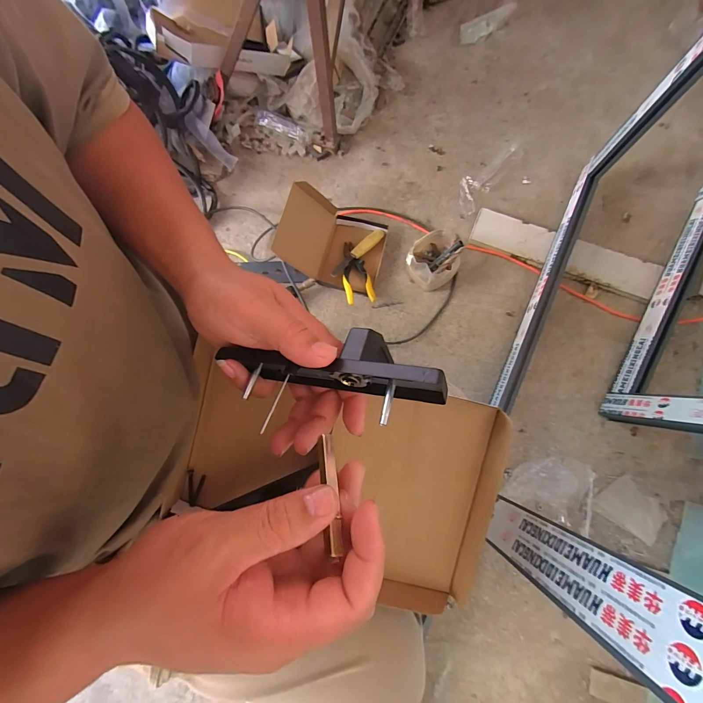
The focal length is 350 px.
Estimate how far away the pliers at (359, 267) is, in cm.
90.4
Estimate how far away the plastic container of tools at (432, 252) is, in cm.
88.3
